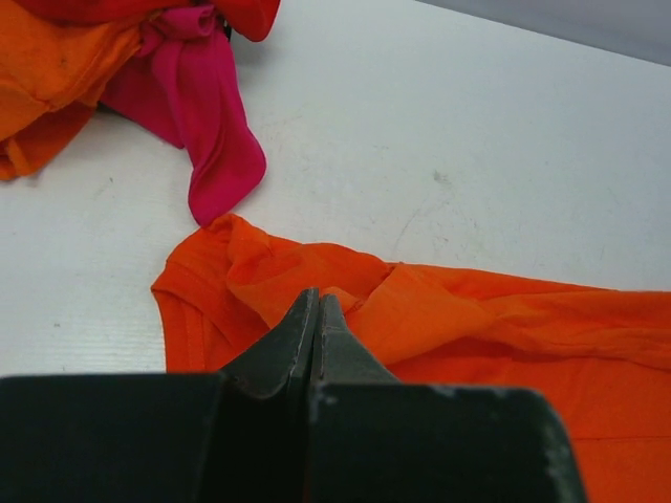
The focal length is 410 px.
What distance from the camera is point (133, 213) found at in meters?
0.309

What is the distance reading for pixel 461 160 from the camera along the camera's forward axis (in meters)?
0.415

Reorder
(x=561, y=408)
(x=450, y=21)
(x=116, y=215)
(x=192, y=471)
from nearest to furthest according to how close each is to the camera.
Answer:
(x=192, y=471), (x=116, y=215), (x=561, y=408), (x=450, y=21)

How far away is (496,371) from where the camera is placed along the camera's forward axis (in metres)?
0.325

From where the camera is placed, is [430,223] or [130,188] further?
[430,223]

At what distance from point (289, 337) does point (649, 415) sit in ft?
1.273

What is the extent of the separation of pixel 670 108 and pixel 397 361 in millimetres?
562

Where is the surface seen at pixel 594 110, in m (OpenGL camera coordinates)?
(0.326, 0.181, -0.507)

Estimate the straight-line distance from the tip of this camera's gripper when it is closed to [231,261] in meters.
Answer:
0.163

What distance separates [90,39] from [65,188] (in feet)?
0.353

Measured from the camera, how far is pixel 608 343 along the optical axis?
349mm

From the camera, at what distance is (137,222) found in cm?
30.7

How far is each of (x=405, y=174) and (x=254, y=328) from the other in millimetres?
205

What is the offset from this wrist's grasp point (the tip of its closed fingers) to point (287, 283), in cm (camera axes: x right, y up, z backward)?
(-2.7, -0.2, -14.1)

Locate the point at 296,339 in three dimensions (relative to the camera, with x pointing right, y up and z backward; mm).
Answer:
(-9, -20, -98)

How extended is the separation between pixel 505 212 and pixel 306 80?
0.771ft

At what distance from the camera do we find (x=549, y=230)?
0.409m

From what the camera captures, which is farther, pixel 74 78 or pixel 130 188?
pixel 130 188

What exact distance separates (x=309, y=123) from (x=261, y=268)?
0.524 feet

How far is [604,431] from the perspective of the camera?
0.329m

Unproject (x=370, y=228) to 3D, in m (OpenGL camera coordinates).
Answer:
(0.032, 0.023, -0.357)

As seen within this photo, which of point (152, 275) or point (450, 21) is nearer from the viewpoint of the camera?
point (152, 275)

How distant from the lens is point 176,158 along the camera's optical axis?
0.335 meters

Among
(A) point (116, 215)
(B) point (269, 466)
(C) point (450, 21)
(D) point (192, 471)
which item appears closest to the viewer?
(D) point (192, 471)

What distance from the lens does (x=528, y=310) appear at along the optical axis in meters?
0.335

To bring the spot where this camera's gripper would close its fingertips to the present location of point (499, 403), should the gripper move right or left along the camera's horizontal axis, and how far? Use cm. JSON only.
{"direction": "right", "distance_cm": 1.8}

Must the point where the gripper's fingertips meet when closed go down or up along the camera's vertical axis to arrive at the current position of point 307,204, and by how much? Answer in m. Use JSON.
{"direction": "up", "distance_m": 0.061}
